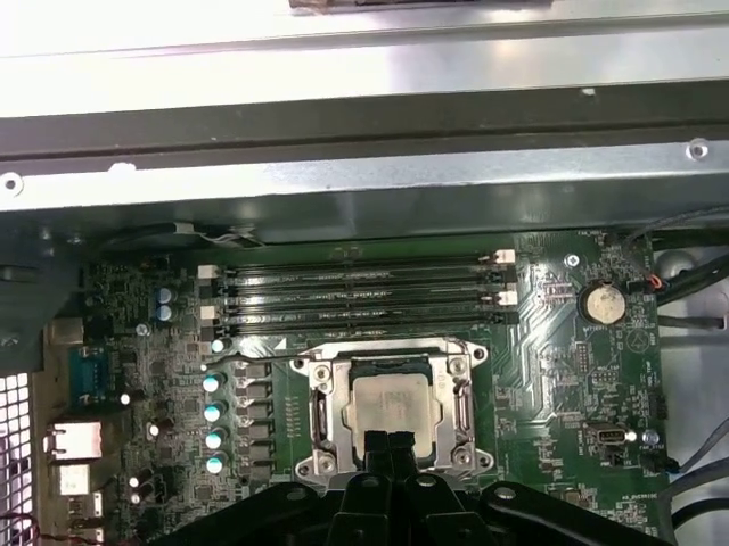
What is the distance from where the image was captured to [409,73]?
0.885 ft

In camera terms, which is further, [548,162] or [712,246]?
[712,246]

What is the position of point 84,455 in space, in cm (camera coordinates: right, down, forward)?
(-12.8, 8.2, 20.7)

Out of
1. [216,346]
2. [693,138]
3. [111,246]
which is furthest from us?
[216,346]

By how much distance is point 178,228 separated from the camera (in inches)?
7.62

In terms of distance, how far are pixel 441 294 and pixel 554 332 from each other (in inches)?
2.47

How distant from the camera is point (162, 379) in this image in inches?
9.32

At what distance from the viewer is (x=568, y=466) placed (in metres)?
0.233

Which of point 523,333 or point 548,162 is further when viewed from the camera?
point 523,333

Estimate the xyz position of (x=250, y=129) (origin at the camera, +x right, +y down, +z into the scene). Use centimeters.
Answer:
(-2.2, -2.9, 8.9)

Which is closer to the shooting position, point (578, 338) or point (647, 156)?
point (647, 156)

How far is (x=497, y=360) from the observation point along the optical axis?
0.236 meters

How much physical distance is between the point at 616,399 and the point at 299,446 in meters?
0.168

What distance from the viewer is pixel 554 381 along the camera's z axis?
0.235 metres

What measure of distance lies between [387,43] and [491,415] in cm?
22.1

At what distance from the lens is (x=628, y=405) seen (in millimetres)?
234

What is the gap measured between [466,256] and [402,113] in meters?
0.154

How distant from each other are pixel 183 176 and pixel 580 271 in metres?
0.211

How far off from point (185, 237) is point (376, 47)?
0.528ft

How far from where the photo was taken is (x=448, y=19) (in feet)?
0.881

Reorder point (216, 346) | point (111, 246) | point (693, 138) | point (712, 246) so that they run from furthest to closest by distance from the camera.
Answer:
point (712, 246), point (216, 346), point (111, 246), point (693, 138)

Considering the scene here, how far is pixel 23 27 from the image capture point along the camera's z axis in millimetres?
269

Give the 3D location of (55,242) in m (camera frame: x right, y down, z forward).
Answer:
(-0.122, -0.014, 0.177)
